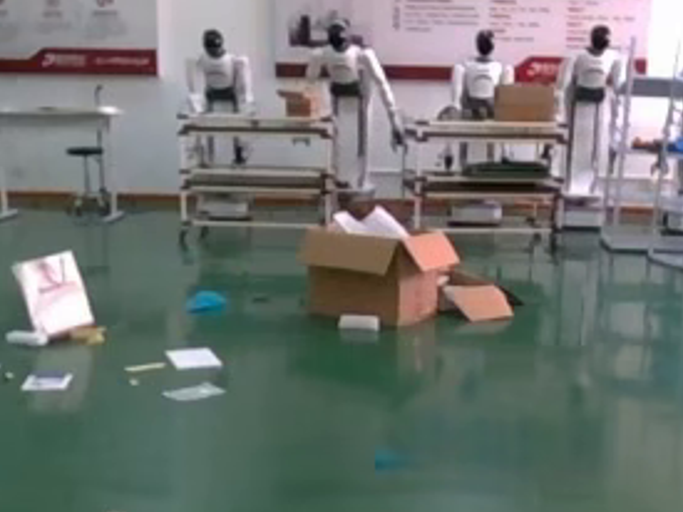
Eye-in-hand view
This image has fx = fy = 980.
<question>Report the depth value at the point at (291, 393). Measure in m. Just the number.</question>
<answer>3.75</answer>
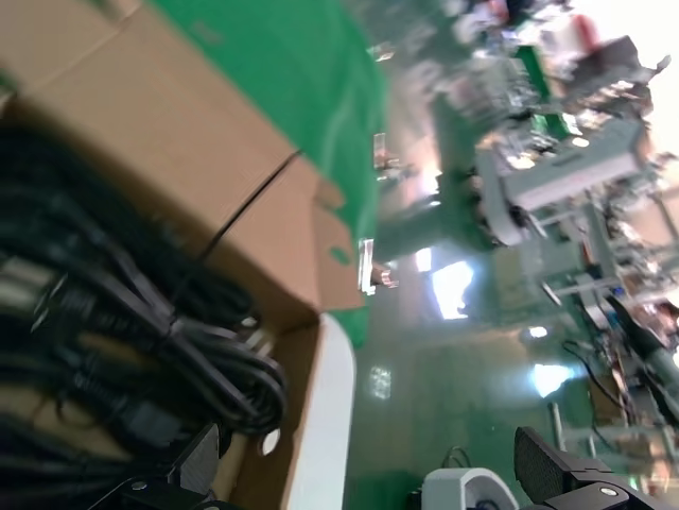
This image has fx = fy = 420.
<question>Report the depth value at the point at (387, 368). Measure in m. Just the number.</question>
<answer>0.51</answer>
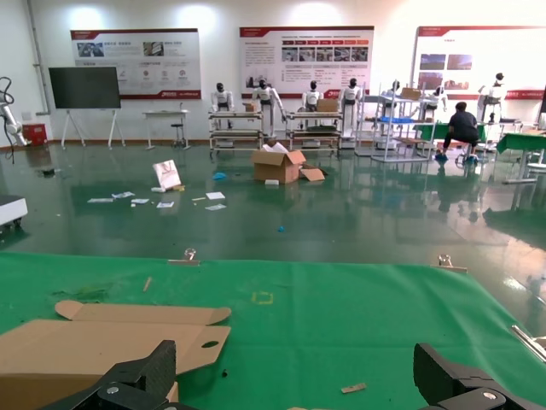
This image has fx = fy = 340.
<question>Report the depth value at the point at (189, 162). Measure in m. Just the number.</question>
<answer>5.74</answer>
